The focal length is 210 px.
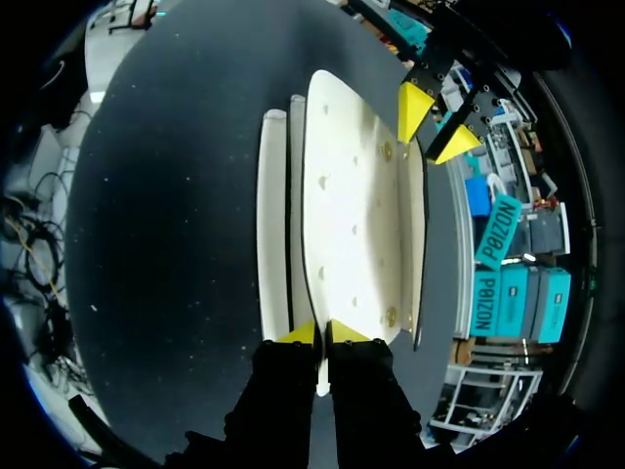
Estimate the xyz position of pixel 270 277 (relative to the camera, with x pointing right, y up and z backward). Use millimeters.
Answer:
(-35, -23, -133)

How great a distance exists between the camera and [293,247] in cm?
14.3

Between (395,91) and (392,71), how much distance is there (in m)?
0.094

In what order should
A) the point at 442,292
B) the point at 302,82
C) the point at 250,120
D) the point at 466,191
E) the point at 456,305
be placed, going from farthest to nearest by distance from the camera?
the point at 466,191 → the point at 456,305 → the point at 442,292 → the point at 302,82 → the point at 250,120

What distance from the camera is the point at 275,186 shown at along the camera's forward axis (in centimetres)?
14.0

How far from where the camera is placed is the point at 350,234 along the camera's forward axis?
0.450ft

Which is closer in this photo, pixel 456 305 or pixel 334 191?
pixel 334 191

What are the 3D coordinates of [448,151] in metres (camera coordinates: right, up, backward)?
(0.086, 0.063, -0.114)

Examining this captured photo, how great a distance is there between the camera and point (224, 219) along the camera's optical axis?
0.383 ft

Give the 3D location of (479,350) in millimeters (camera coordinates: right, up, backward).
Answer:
(2263, -1556, -2078)

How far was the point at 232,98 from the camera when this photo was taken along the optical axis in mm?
119

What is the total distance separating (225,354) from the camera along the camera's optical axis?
4.22 inches

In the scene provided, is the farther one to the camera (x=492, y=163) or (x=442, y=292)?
(x=492, y=163)

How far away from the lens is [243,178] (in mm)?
127

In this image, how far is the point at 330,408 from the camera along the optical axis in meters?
0.159

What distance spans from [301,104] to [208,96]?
85mm

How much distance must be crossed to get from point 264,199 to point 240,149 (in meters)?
0.040

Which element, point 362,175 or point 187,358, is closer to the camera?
point 187,358

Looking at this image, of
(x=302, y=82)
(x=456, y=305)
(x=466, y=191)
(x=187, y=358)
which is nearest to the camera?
(x=187, y=358)

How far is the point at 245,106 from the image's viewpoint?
127mm

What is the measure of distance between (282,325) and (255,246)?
57mm

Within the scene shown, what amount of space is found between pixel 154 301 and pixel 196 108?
4.99 inches

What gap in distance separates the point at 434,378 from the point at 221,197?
0.568 m
